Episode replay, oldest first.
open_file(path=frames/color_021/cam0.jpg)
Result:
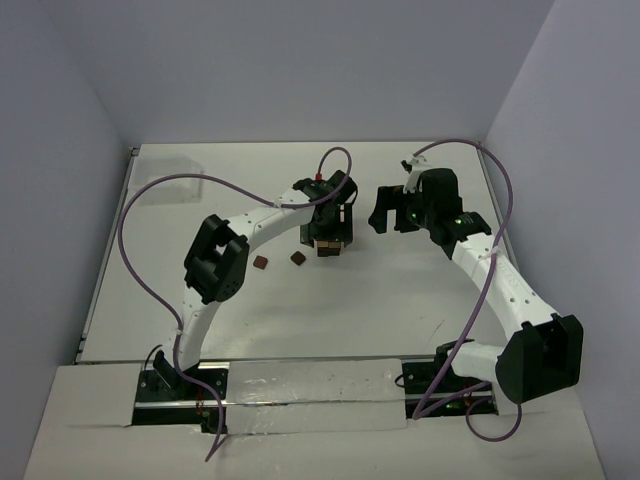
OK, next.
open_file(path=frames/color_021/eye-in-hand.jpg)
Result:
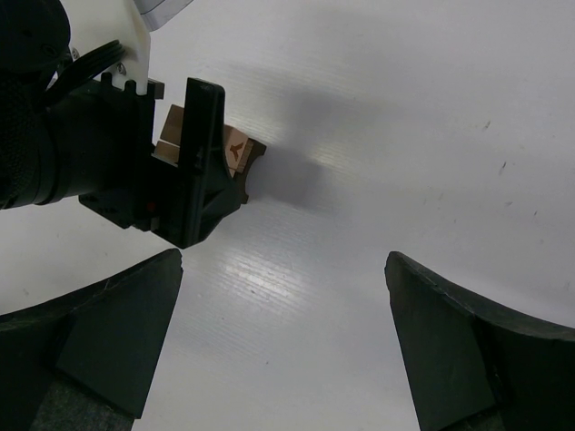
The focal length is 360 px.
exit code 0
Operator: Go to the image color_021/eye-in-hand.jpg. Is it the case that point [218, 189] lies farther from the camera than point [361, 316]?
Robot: No.
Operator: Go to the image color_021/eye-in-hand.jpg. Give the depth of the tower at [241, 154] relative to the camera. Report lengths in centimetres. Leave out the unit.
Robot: 29.7
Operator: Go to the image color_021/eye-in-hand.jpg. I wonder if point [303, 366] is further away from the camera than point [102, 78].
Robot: Yes.
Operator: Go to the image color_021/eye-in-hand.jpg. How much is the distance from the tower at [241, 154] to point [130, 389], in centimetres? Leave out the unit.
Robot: 21.6
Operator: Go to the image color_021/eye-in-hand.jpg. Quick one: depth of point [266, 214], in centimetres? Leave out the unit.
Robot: 33.9
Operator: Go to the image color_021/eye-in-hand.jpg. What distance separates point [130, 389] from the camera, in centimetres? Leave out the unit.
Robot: 10.7
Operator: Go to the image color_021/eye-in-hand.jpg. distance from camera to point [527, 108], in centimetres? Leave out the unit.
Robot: 27.5
